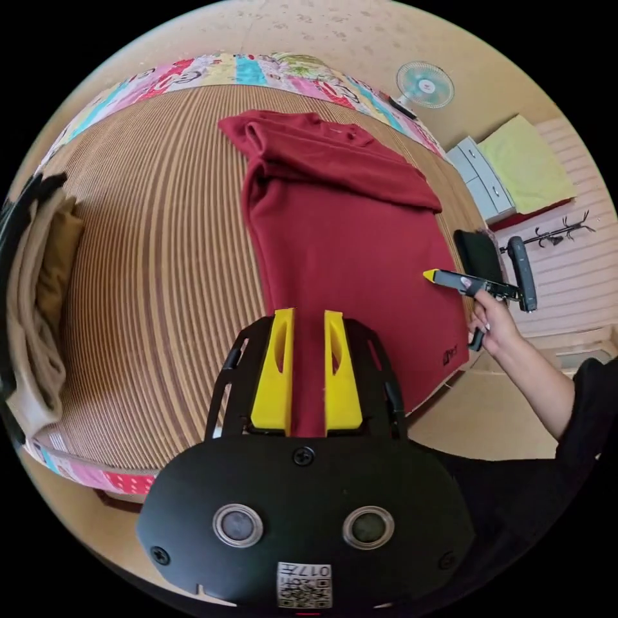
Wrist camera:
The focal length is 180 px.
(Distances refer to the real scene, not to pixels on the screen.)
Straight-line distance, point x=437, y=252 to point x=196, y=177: 483 mm.
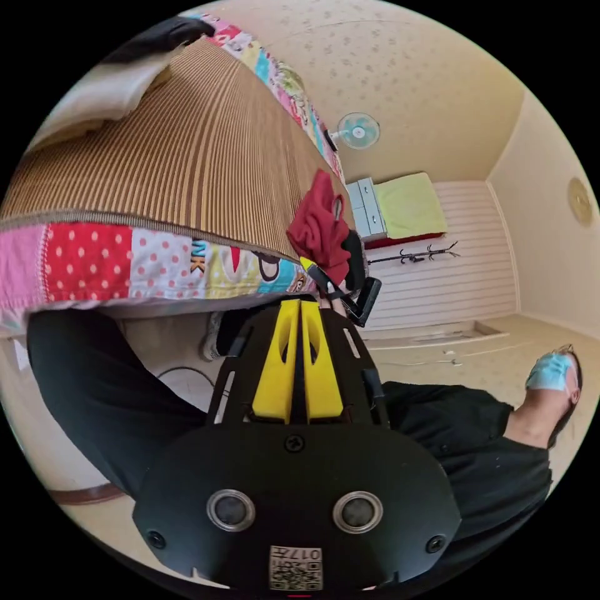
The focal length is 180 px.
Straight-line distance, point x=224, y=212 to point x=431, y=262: 2970 mm.
